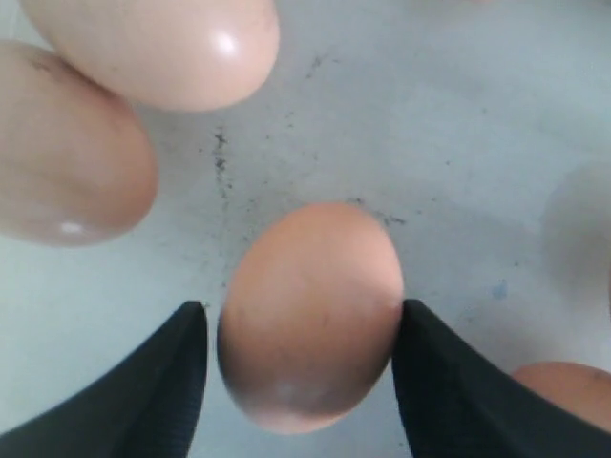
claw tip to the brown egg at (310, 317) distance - 21 mm
